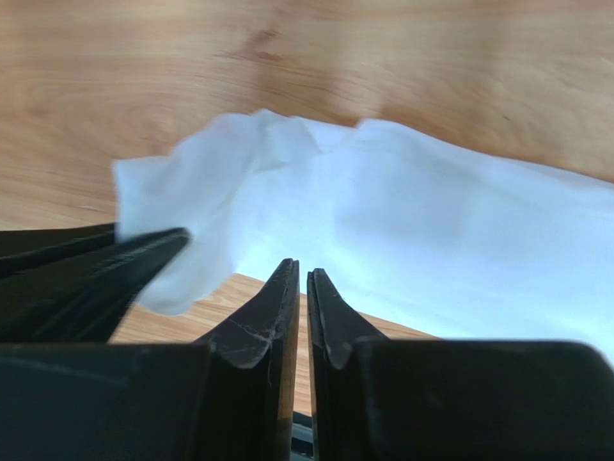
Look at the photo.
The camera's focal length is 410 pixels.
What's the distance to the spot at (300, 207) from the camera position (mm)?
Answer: 178 mm
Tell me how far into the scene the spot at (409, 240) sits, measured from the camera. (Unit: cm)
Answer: 16.8 cm
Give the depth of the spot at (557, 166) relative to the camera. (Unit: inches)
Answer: 5.4 in
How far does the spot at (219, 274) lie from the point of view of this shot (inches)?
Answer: 8.0 in
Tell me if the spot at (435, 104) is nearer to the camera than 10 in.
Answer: yes
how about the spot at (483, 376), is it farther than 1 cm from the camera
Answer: yes
